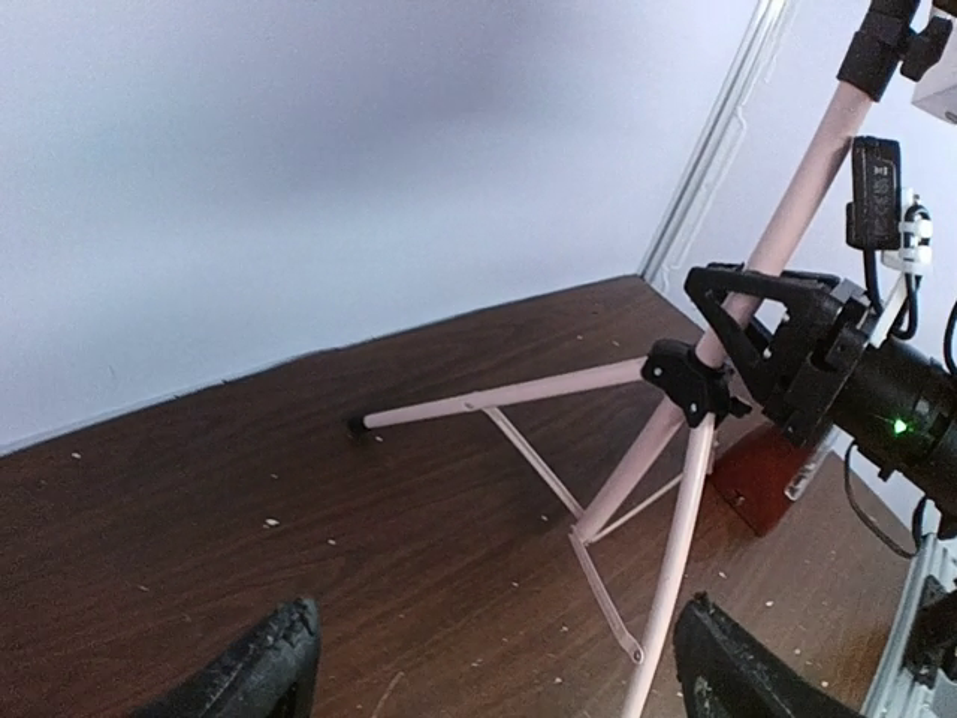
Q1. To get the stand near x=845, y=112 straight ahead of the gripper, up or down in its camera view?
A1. up

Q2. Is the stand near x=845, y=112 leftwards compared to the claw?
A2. No

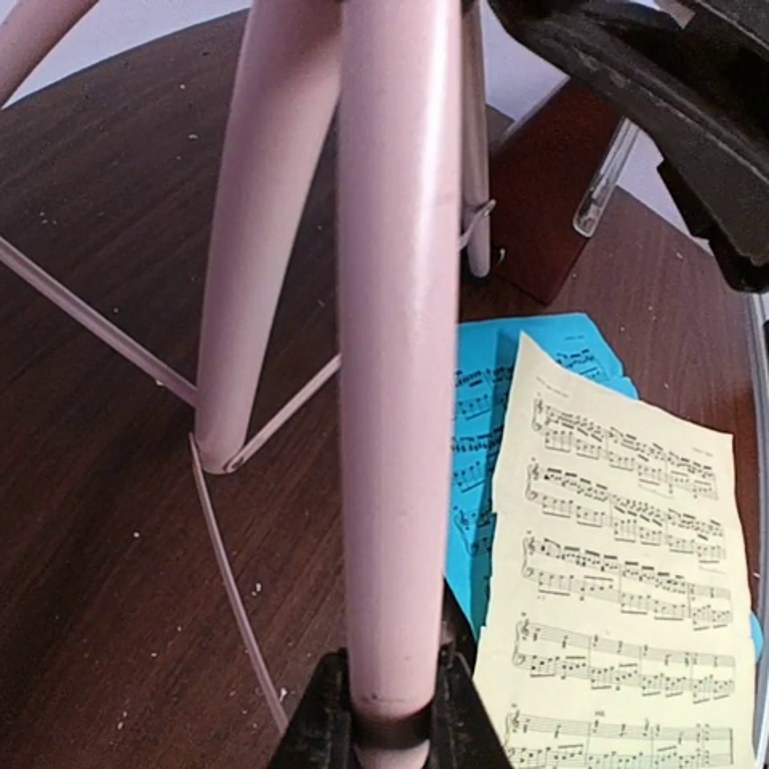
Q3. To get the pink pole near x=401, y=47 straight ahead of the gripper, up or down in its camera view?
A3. up

